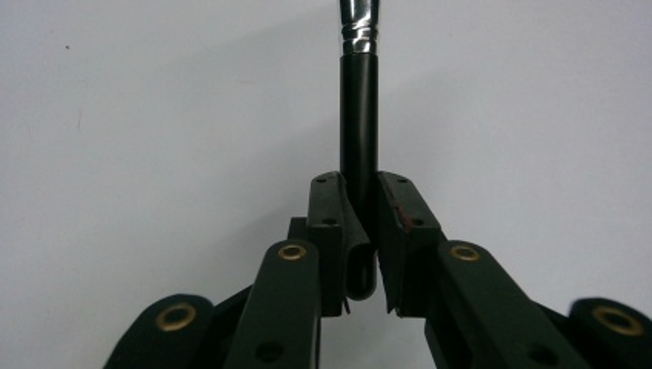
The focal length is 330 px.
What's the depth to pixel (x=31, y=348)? 4.6 in
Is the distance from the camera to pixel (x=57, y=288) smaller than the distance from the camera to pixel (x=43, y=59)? yes
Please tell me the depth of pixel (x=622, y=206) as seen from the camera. 6.0 in
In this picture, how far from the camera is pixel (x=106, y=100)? 6.7 in
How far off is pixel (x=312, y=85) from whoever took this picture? 7.1 in
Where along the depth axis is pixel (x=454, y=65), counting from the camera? 7.5 in
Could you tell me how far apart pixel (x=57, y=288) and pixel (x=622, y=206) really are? 9.6 in
